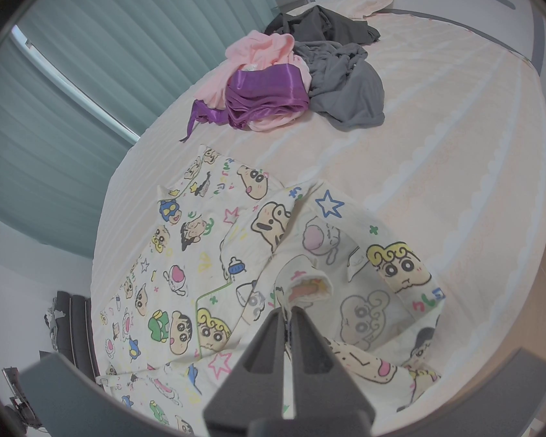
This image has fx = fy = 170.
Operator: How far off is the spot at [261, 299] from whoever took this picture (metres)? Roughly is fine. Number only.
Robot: 0.15
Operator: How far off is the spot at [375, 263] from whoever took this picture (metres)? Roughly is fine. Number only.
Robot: 0.11
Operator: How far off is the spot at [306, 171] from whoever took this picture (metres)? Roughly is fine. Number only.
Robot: 0.19
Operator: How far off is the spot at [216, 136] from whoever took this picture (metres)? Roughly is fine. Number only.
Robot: 0.32
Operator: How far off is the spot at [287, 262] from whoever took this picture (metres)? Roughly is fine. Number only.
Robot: 0.15
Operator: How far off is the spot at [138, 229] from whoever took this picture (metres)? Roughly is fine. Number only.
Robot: 0.33
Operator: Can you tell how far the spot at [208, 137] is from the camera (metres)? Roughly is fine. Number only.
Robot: 0.34
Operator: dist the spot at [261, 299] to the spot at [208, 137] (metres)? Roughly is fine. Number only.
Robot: 0.34
